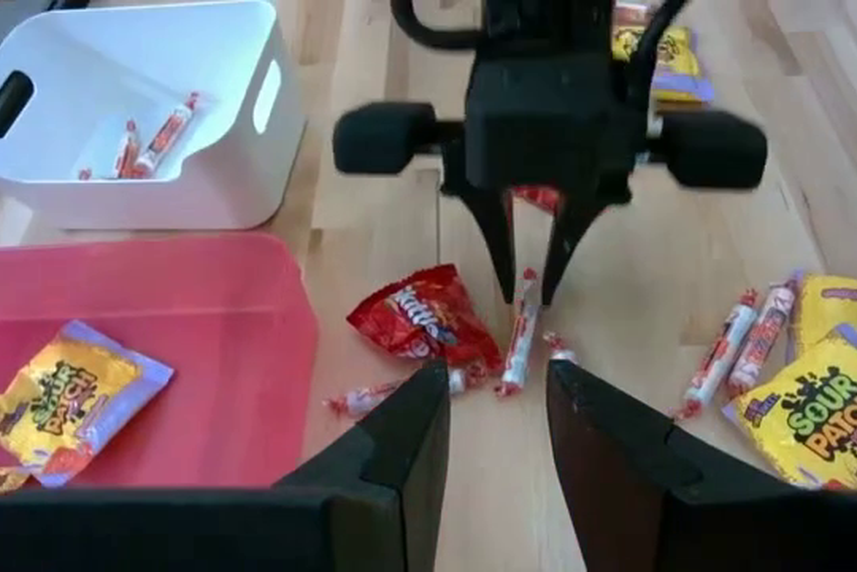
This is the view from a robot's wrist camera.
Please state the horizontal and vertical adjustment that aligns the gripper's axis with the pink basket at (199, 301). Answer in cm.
It's 16.6 cm left and 5.8 cm down.

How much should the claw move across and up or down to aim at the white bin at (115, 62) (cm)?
Go 27.1 cm left and 8.7 cm up.

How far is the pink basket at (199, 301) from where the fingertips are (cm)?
Roughly 26.4 cm.

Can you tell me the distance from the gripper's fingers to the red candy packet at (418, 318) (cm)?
17.2 cm away.

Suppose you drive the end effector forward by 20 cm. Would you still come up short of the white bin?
Yes

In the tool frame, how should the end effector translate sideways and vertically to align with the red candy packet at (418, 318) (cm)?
You'd move 2.9 cm left and 5.4 cm down.

